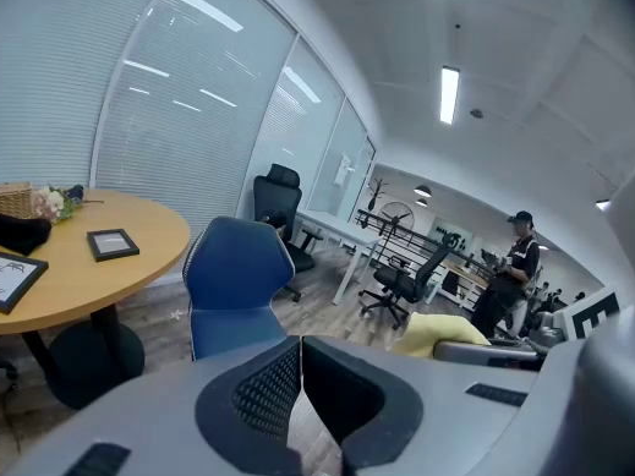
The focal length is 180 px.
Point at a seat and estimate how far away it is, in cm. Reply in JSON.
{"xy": [237, 264], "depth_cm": 70.4}
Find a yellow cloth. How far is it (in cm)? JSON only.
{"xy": [427, 329], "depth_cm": 15.9}
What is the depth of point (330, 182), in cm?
262.3
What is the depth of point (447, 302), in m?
2.932
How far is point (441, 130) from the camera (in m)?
2.789
